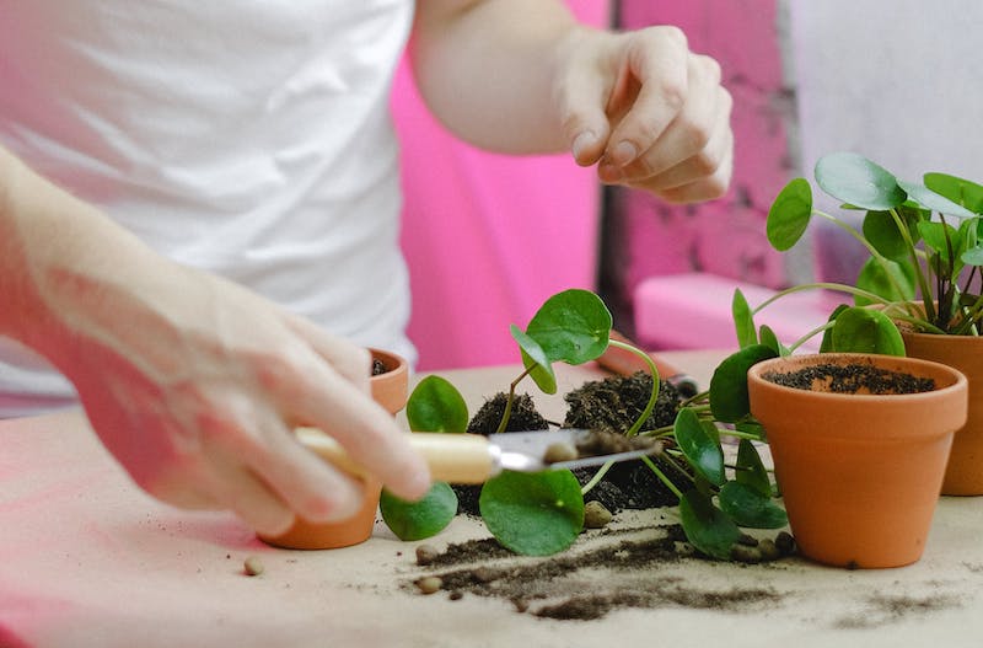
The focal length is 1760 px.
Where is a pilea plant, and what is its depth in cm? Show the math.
Position in the image: (562, 493)
Edges: (411, 427), (757, 453)
Span in pixels = sqrt((757 - 411)^2 + (453 - 427)^2) = 347 px
True span: about 18.4 cm
Distance from the camera = focal length * true span / span in pixels = 1760 * 18.4 / 347 = 93.3 cm
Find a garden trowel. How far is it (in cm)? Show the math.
Position in the image: (499, 450)
Edges: (305, 445), (661, 450)
Span in pixels = sqrt((661 - 305)^2 + (450 - 445)^2) = 356 px
True span: about 16.4 cm
Distance from the camera = focal length * true span / span in pixels = 1760 * 16.4 / 356 = 81.1 cm
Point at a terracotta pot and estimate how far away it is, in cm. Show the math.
Position in the image: (859, 459)
Edges: (830, 353), (891, 565)
Span in pixels = sqrt((891 - 830)^2 + (565 - 353)^2) = 221 px
True span: about 11.1 cm
Distance from the camera = focal length * true span / span in pixels = 1760 * 11.1 / 221 = 88.4 cm
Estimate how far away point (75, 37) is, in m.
1.266
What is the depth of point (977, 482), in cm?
100.8
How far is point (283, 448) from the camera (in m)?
0.767
